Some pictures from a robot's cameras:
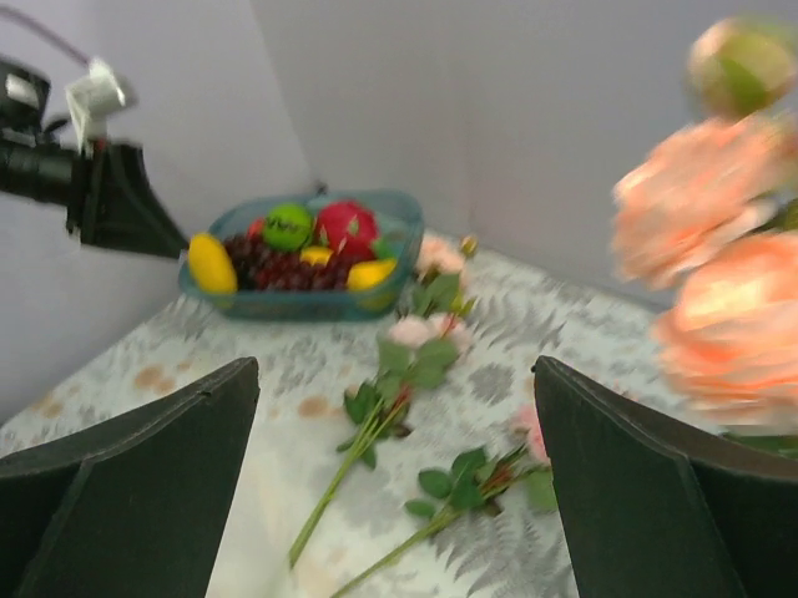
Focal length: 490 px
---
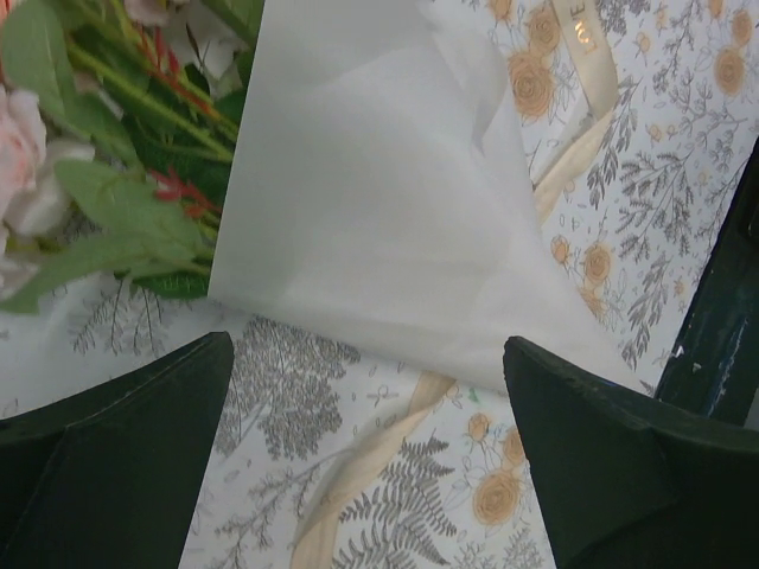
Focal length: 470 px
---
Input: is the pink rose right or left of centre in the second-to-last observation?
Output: right
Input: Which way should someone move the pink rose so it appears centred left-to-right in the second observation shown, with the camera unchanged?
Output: right
